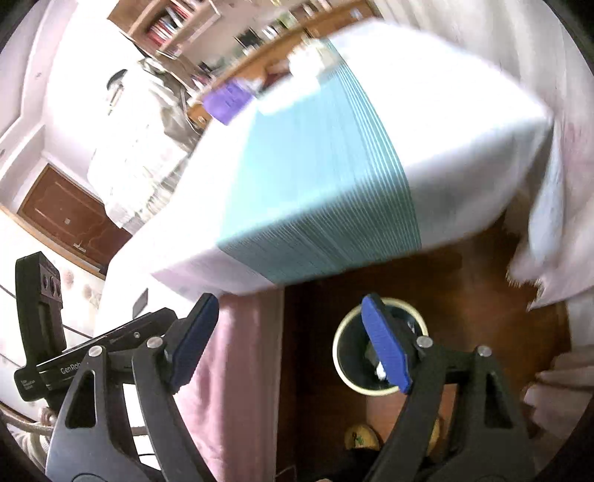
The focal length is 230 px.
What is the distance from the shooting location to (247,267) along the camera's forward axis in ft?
0.957

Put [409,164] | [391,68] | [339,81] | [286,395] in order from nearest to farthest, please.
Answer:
[409,164] → [391,68] → [339,81] → [286,395]

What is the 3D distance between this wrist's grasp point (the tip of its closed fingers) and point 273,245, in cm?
12.1

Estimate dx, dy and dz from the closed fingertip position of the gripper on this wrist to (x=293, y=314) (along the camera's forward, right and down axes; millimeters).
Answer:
(594, 5, 239)

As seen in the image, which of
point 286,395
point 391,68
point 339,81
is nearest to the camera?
point 391,68

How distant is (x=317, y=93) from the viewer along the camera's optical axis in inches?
12.06

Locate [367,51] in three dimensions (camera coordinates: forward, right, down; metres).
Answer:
(0.301, 0.140, -0.333)

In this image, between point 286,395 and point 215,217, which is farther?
point 286,395

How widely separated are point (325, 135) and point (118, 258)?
180.3 cm

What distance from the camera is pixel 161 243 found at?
40.4cm

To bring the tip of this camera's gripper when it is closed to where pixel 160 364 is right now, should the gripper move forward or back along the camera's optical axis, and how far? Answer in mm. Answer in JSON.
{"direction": "back", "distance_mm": 64}

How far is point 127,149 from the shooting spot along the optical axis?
1373 millimetres

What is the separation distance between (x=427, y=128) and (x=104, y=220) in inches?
150.95

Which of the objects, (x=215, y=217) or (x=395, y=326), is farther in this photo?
(x=215, y=217)

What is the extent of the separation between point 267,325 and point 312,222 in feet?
1.335

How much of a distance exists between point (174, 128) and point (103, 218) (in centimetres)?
252.2

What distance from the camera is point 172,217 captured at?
16.87 inches

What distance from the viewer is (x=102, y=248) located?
254.8 cm

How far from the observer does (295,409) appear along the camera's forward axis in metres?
0.592

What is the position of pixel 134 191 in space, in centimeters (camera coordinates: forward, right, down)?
(162.6, -138.4, -36.1)

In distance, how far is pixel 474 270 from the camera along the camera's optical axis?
0.563 metres

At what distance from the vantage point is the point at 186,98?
1.242 m

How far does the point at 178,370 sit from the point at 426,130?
22.8 centimetres

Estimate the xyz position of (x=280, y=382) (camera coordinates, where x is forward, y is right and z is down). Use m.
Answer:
(0.531, -0.032, 0.419)

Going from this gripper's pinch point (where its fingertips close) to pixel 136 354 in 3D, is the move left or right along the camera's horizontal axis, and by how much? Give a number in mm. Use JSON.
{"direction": "left", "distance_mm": 60}

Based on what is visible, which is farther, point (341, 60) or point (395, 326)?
point (341, 60)

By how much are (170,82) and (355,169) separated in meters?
1.645
